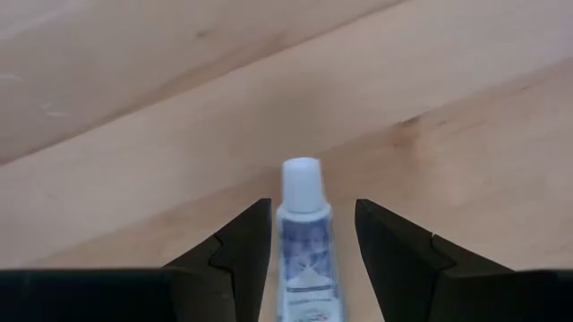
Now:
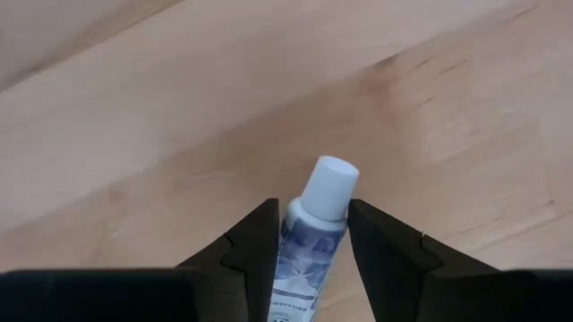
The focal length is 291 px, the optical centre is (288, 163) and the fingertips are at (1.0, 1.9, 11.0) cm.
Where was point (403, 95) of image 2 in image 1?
[425, 149]
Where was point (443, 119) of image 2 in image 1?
[461, 169]
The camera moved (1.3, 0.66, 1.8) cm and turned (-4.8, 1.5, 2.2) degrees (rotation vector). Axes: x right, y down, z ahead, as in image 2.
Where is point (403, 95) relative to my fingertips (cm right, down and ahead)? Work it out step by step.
Same point in image 1: (425, 149)
Lens distortion: small
With the camera's turn undone = (425, 149) rotated by (4.8, -1.5, -2.2) degrees = (416, 120)
Parallax in y = 120 - 95 = 25 px
Pixels from centre = 120 - 163 = -43 px
Depth = (focal length * move down - pixels from centre * move ahead) / parallax = (291 * 0.66 - (-43) * 1.8) / 25 = (192.06 - (-77.4)) / 25 = 269.46 / 25 = 10.8 cm
Right of the camera = (x - centre x) * depth / focal length = (403 - 288) * 10.8 / 291 = 4.3 cm
Down from the camera = (y - centre y) * depth / focal length = (95 - 163) * 10.8 / 291 = -2.5 cm
Offset = (right, down, depth) - fingertips = (4.3, -2.5, 10.8) - (1.0, 1.9, 11.0) = (3.3, -4.4, -0.2) cm
Would closing now pinch that exact spot? no
